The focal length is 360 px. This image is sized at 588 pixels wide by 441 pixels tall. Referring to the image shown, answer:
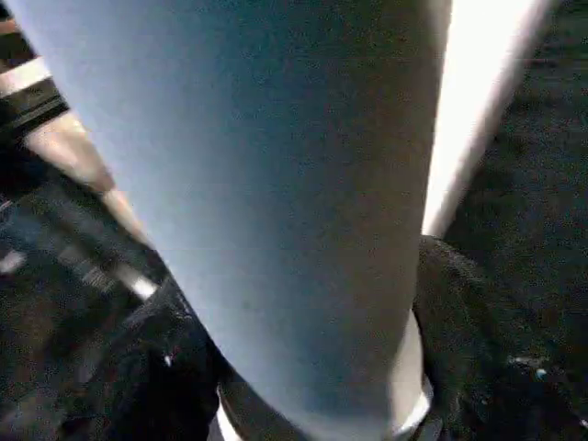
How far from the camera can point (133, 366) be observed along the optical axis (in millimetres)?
64

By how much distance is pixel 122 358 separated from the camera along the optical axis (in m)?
0.064

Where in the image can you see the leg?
(303, 185)
